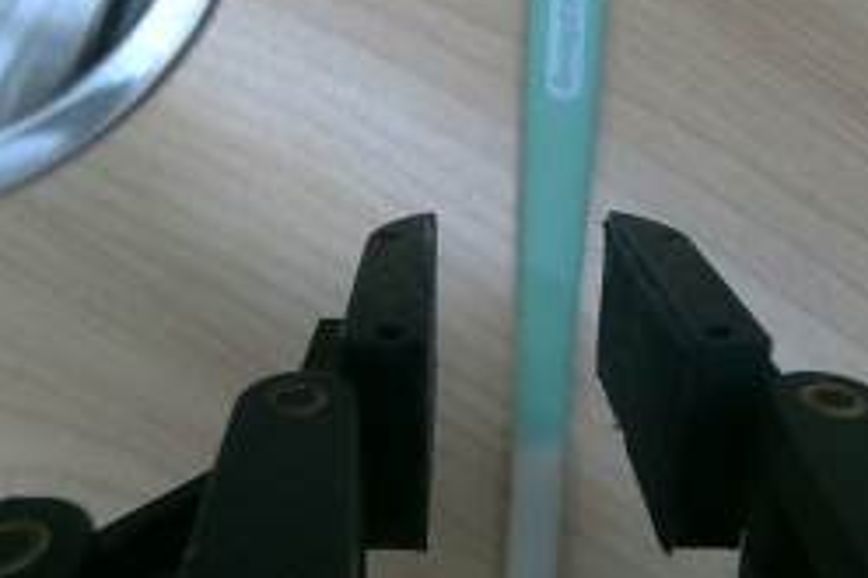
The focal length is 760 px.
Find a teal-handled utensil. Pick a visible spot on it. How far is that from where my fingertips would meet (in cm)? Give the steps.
Where the fingertips would meet: pixel (516, 285), depth ≈ 11.2 cm
Teal-handled utensil: pixel (558, 138), depth ≈ 14.9 cm
Forward = object depth - fingertip depth = 14.9 - 11.2 = 3.7 cm
Right of the fingertips ≈ 1.1 cm
Down from the fingertips ≈ -2.6 cm
Total distance = √(forward² + right² + down²) = √(3.7² + 1.1² + (-2.6)²) = 4.7 cm
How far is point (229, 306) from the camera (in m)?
0.15
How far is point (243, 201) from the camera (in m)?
0.15
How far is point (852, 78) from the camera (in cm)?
15.4
